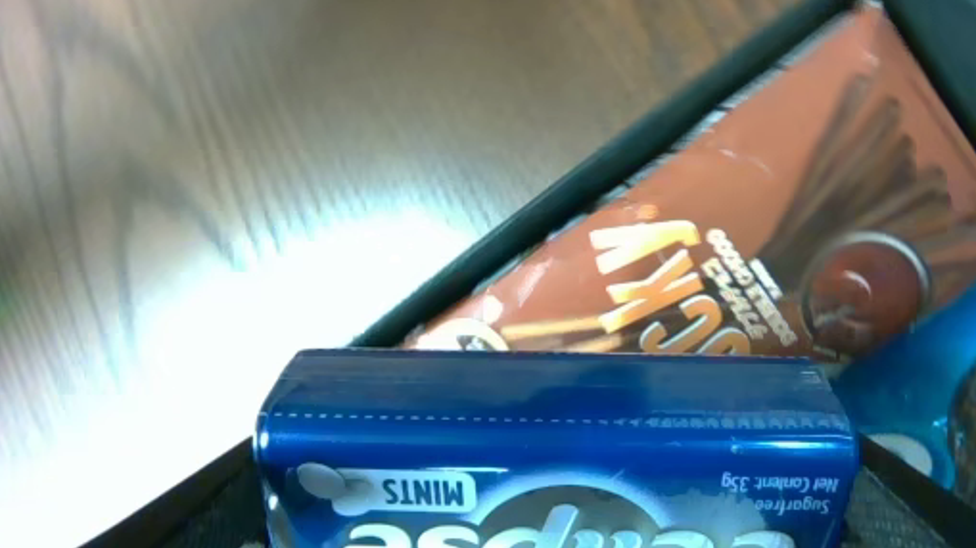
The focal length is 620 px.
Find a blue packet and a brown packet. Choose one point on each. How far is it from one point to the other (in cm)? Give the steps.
Blue packet: pixel (512, 472), depth ~ 7.4 cm
Brown packet: pixel (819, 219), depth ~ 14.7 cm
Offset in the image plane ~ 7.7 cm
Depth offset = 14.7 - 7.4 = 7.3 cm
Straight-line distance = sqrt(offset in the image plane**2 + depth offset**2) = sqrt(7.7**2 + 7.3**2) = 10.6 cm
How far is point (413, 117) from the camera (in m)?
0.248
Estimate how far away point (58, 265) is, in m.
0.288
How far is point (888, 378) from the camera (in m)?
0.130
